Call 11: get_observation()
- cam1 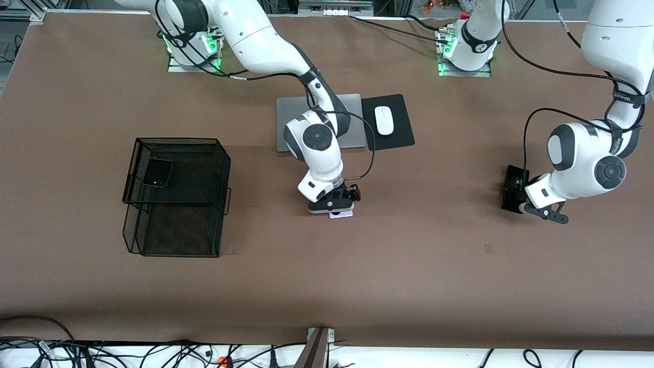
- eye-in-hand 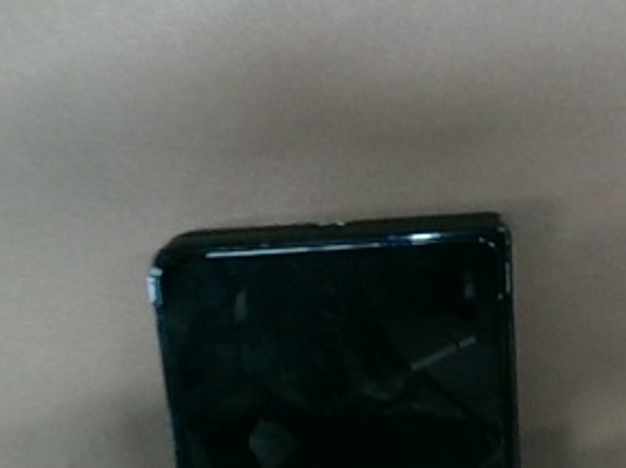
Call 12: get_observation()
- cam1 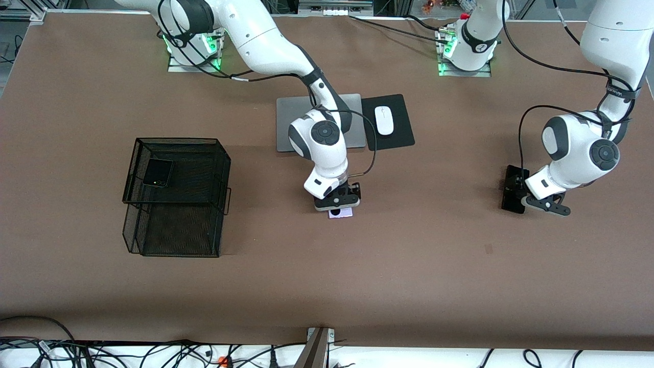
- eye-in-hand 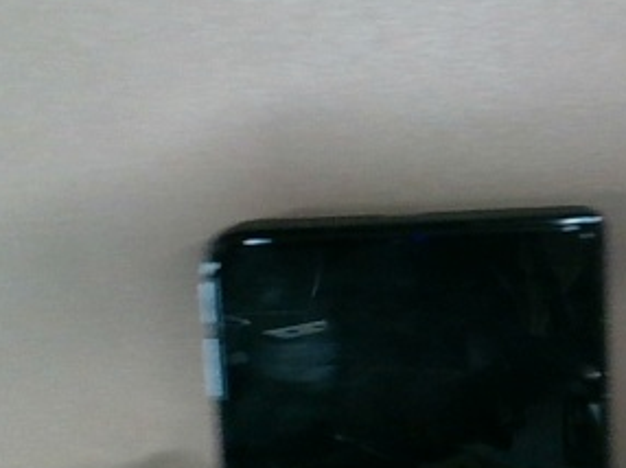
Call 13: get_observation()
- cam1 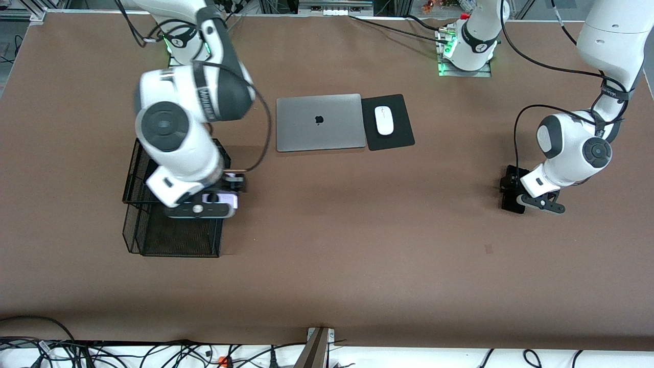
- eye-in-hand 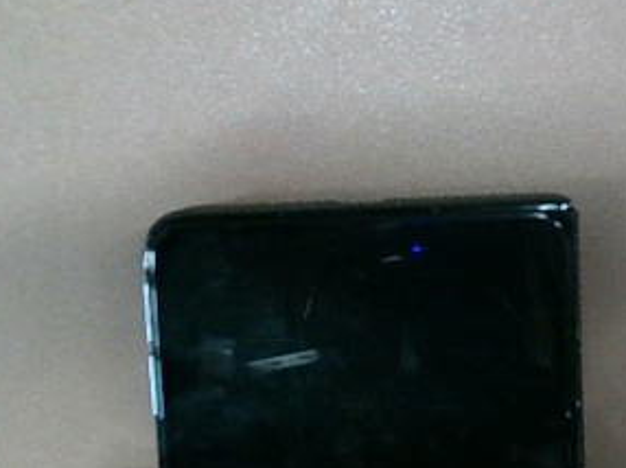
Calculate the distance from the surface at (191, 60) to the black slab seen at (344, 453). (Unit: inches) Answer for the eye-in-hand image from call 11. roughly 3.2in
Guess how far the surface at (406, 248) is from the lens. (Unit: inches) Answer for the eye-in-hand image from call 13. 5.2in or so.
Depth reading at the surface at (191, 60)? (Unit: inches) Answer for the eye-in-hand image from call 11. 6.6in from the camera.
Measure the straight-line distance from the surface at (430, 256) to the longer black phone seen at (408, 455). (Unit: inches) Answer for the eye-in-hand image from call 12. Around 1.4in.
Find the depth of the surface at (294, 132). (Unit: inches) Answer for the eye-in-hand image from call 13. Close to 5.8in.
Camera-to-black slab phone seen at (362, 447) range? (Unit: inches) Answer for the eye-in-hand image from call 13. 5.4in.
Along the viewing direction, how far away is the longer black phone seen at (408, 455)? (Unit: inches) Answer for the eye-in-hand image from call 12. It's about 5.8in away.
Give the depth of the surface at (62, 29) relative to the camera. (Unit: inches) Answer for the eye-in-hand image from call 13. Approximately 5.9in.
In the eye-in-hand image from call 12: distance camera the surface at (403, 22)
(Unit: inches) 5.9in.
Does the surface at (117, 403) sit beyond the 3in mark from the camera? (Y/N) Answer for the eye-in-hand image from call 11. Y
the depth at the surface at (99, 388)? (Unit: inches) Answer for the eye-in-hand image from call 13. About 6.2in from the camera.
